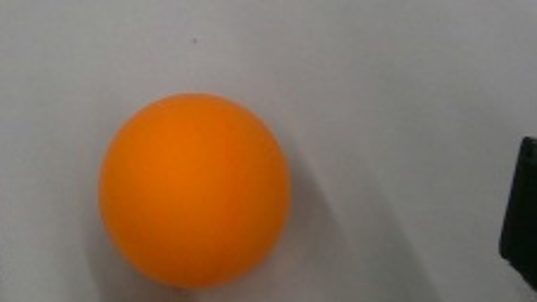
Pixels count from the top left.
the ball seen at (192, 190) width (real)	39 mm.
